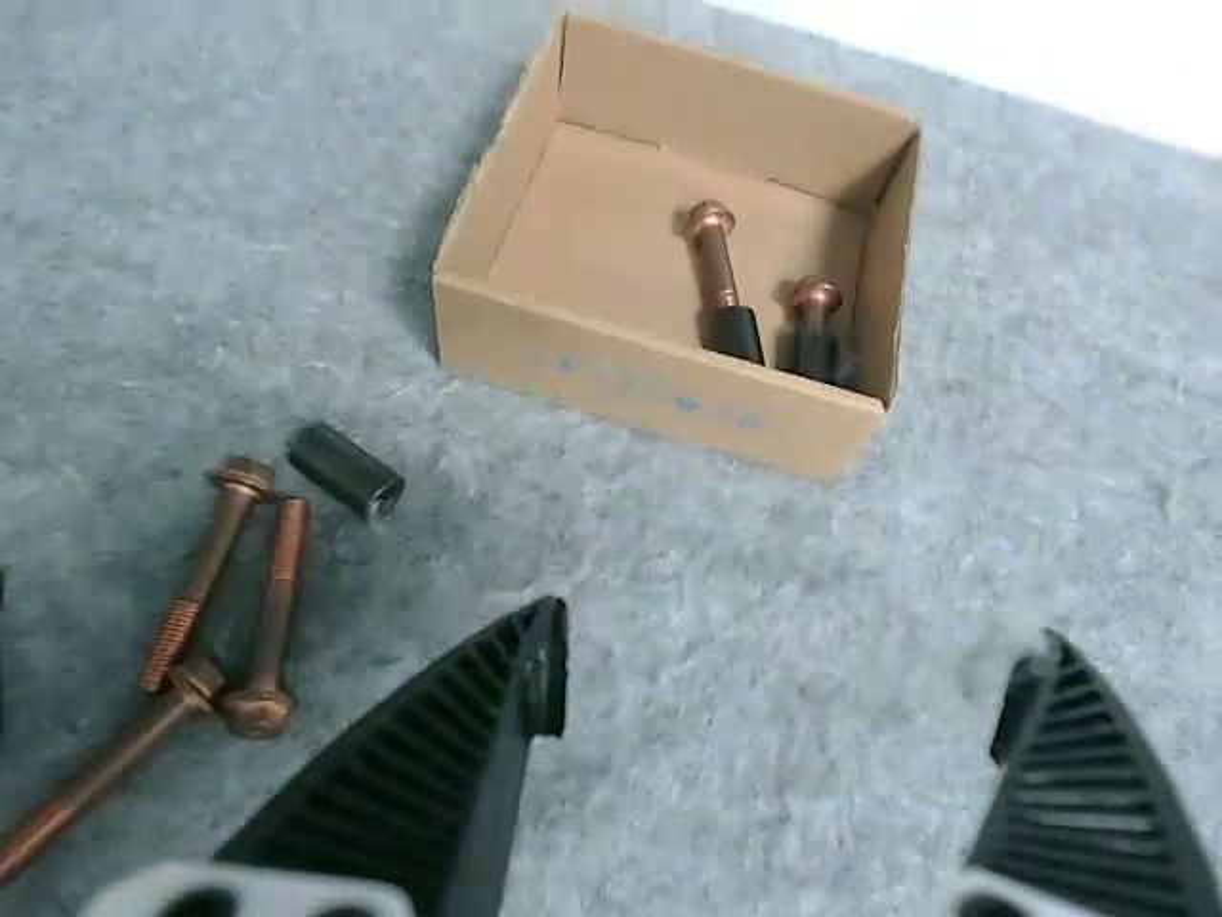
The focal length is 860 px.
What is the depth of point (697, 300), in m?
0.352
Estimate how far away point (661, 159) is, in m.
0.387
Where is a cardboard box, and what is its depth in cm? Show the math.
Location: (631, 373)
Edge pixels: (469, 179), (902, 310)
Size in pixels = √((902 - 469)² + (310 - 179)²) = 452 px
Real size ≈ 15.8 cm
Distance from the camera = focal length × real size / size in pixels = 860 × 15.8 / 452 = 30.1 cm
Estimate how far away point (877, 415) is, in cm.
28.0
